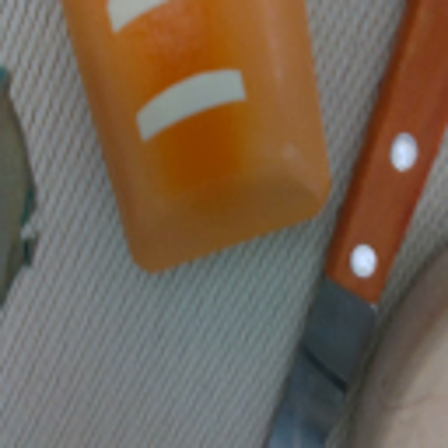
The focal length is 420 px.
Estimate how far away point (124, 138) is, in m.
0.089
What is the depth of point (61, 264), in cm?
11.0
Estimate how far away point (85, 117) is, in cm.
10.3
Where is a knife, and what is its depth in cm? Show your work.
Pixel: (404, 134)
Edges: (342, 219), (402, 238)
Size in pixels = √((402 − 342)² + (238 − 219)²) = 63 px
True size ≈ 1.5 cm
Depth = focal length × true size ÷ size in pixels = 420 × 1.5 ÷ 63 = 10.0 cm
